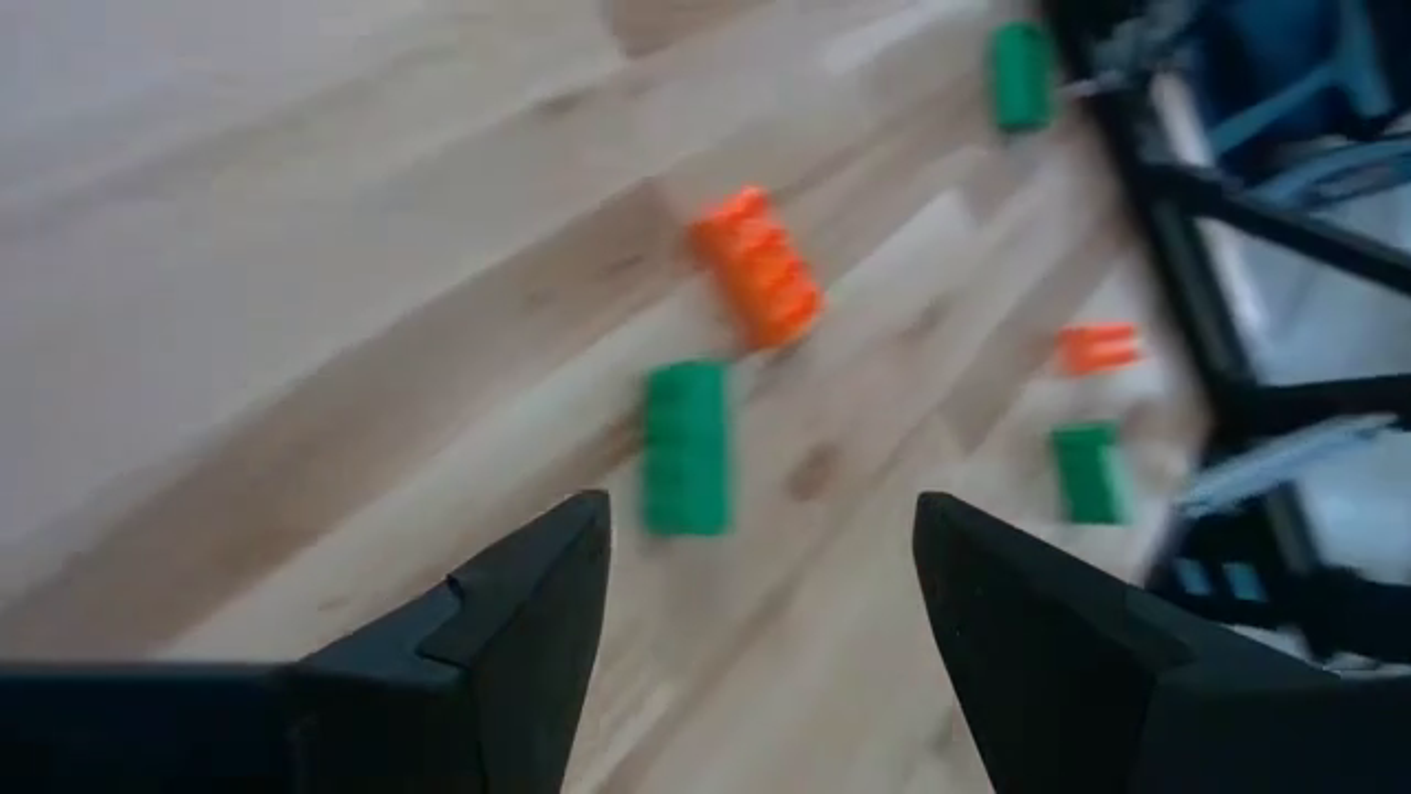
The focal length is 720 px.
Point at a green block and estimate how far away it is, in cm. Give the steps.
Location: (688, 389)
Edges: (686, 362), (686, 534)
Span in pixels = 534 - 362 = 172 px
Physical span ~ 6.3 cm
Distance from the camera = focal length * physical span / span in pixels = 720 * 6.3 / 172 = 26.4 cm
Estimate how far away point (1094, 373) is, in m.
0.491
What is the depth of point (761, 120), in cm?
33.3
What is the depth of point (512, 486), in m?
0.249
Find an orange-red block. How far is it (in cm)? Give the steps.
Location: (741, 239)
Edges: (723, 205), (797, 338)
Span in pixels = sqrt((797 - 723)**2 + (338 - 205)**2) = 152 px
Physical span ~ 6.3 cm
Distance from the camera = focal length * physical span / span in pixels = 720 * 6.3 / 152 = 29.8 cm
